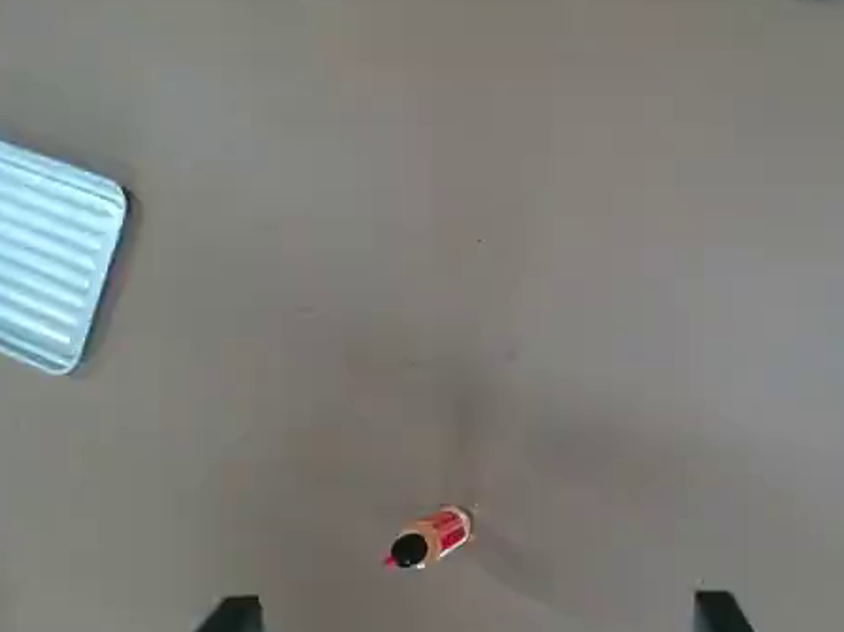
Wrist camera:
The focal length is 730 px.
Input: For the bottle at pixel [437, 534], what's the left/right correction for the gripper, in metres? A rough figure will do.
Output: Left: 0.06 metres
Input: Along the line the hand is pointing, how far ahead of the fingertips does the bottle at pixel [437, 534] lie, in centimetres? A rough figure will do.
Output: 37 centimetres
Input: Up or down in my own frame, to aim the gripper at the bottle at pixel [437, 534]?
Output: Down
